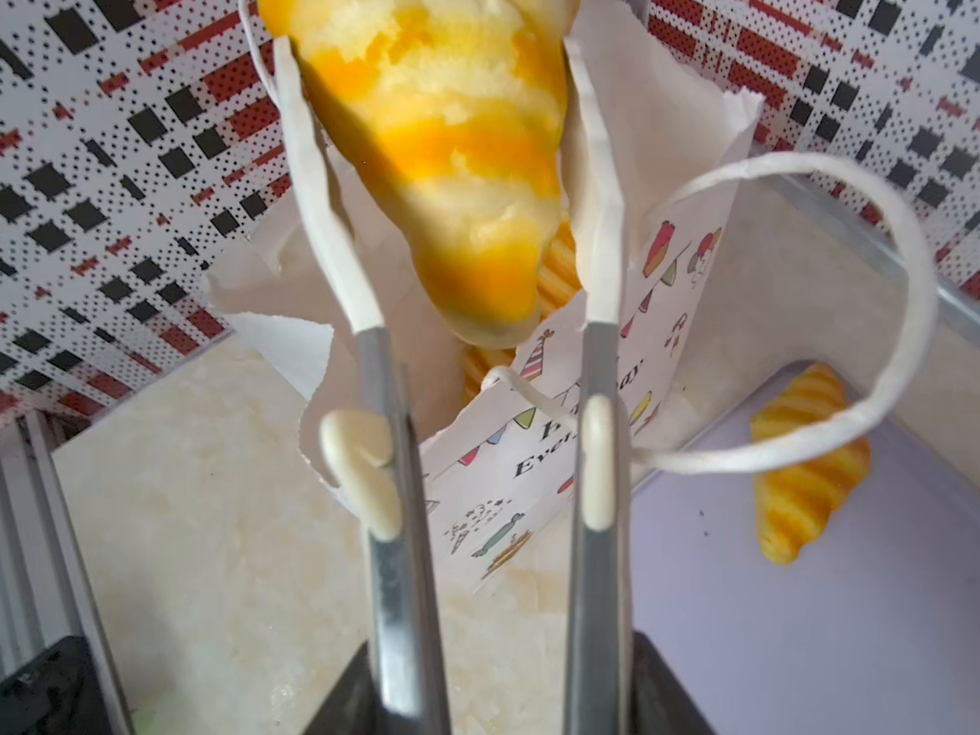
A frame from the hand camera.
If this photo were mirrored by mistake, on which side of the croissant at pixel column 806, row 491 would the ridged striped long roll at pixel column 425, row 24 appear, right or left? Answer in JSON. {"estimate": "right"}
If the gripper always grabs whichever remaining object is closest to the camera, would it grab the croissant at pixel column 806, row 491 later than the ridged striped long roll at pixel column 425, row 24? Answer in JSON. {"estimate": "yes"}
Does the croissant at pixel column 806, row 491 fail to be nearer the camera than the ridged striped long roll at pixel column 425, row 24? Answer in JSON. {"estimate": "yes"}
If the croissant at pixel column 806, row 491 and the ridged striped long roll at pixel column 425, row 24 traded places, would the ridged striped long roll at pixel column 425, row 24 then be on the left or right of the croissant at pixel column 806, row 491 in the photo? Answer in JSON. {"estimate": "right"}
